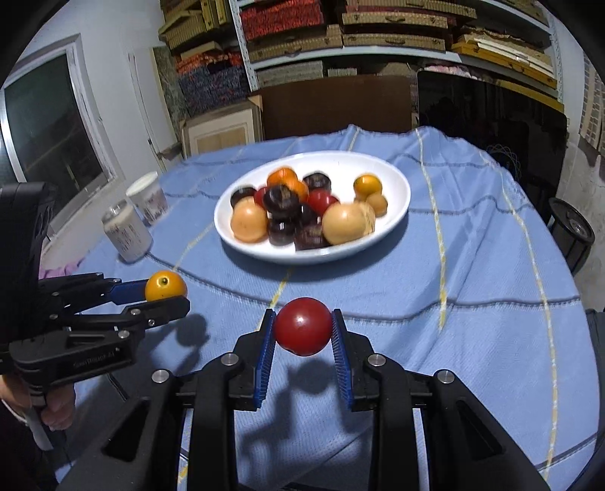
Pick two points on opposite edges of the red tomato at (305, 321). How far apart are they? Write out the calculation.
Real size ≈ 2.9 cm
Edge pixels: (290, 352), (316, 300)
Apparent size = √((316 - 290)² + (352 - 300)²) = 58 px
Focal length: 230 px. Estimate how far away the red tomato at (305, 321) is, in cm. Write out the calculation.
Depth = focal length × real size / apparent size = 230 × 2.9 / 58 = 11.5 cm
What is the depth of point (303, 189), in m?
0.276
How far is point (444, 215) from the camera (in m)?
0.266
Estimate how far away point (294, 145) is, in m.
0.523
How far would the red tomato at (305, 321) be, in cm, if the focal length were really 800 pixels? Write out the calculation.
Depth = focal length × real size / apparent size = 800 × 2.9 / 58 = 40.0 cm
